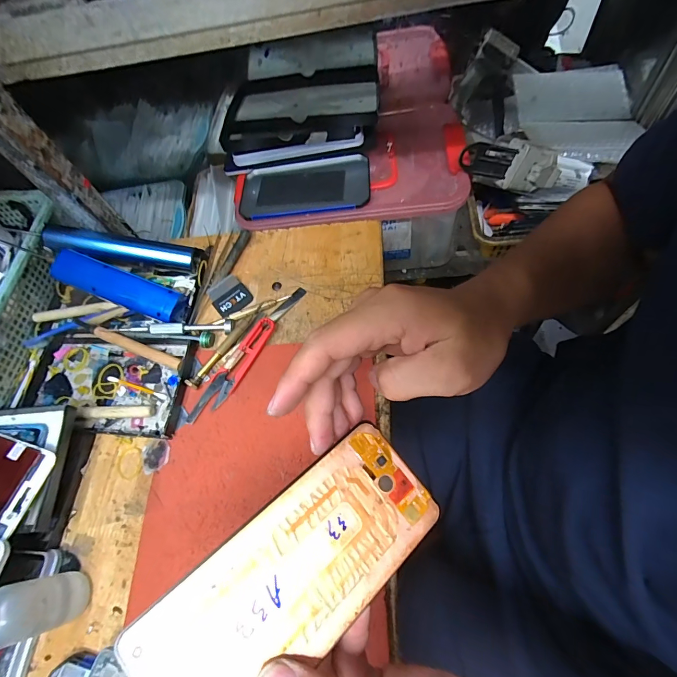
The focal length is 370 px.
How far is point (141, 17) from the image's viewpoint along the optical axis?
0.259 meters

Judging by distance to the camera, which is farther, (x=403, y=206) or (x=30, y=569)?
(x=403, y=206)

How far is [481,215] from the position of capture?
24.42 inches

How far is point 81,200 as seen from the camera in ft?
1.217

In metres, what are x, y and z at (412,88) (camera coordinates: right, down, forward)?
(0.111, -0.376, 0.558)

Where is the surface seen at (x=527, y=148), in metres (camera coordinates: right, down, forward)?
(0.233, -0.235, 0.459)

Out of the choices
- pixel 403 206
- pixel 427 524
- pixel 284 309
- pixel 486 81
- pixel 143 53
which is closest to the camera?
pixel 427 524

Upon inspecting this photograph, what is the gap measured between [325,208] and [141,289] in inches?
9.44

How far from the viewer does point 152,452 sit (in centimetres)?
34.1

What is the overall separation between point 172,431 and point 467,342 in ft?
0.919

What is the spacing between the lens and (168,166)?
650 mm

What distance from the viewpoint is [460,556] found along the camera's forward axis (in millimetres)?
430

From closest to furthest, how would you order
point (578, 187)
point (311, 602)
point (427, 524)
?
point (311, 602)
point (427, 524)
point (578, 187)

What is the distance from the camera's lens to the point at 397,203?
46.9cm

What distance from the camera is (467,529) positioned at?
17.13 inches

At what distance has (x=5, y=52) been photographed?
0.913ft

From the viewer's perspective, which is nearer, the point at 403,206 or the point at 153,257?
the point at 153,257

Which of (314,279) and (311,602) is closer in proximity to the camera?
(311,602)

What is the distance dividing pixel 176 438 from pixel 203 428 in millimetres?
26

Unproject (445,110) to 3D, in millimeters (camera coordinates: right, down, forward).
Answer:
(156, -332, 539)

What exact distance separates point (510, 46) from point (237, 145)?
1.470 ft

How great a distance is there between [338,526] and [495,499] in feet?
0.980

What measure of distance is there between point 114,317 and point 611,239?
48.0 cm
